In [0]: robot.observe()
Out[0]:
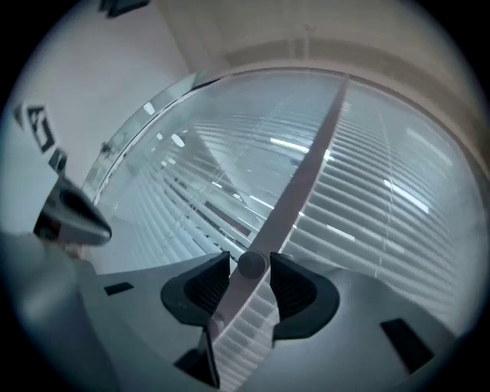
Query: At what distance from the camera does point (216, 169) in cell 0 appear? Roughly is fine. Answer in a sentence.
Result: The depth is 25 cm.
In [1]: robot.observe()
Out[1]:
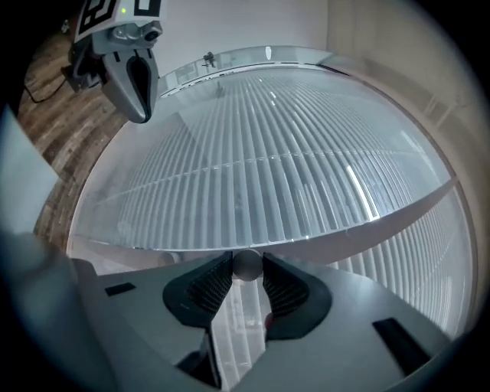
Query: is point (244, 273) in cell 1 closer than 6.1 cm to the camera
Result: No
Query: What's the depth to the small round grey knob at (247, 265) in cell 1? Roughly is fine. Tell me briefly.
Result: Around 10 cm.
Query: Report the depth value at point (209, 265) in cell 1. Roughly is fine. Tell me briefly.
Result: Around 7 cm.
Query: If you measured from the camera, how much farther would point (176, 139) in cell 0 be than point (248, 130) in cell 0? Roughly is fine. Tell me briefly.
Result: 12 cm farther.
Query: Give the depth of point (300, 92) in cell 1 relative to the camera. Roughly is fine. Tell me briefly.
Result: Roughly 36 cm.
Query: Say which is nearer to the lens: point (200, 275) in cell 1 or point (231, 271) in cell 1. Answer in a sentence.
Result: Point (200, 275) in cell 1 is nearer.
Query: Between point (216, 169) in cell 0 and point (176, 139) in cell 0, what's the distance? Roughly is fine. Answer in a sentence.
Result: I get 32 cm.
